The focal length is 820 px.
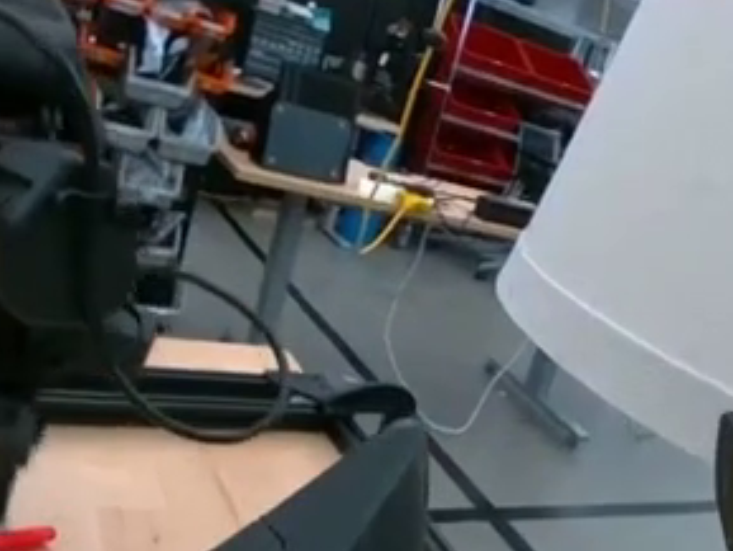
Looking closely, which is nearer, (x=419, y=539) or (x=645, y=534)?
(x=419, y=539)

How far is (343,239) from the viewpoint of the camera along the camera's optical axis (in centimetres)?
462.3

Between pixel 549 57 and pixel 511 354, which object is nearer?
pixel 511 354

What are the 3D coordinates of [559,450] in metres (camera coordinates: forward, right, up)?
(2.807, 0.681, -0.618)

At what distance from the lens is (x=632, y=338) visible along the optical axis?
0.168m

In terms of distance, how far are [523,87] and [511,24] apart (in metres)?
0.445

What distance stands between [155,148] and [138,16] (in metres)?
0.308

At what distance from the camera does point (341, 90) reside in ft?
7.620

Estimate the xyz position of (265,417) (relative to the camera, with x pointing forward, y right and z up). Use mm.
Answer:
(701, -82, -119)

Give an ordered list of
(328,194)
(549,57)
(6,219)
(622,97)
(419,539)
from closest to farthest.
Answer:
(419,539) < (622,97) < (6,219) < (328,194) < (549,57)

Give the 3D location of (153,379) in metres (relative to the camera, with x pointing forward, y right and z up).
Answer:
(0.706, -0.172, -0.087)

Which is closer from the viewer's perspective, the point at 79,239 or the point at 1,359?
the point at 79,239

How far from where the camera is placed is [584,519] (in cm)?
240.1

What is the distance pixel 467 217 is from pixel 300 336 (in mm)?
929

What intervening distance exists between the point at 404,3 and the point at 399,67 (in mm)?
494

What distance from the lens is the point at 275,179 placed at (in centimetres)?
222.3

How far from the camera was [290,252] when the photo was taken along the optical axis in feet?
8.654

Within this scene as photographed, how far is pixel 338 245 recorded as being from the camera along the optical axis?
4.636 m

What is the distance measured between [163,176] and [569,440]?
5.451 ft

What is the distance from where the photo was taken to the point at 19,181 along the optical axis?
0.380 metres

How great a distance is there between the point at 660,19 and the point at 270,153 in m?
2.112

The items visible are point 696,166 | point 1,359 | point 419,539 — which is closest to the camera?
point 419,539

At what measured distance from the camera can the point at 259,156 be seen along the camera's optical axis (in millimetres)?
2300
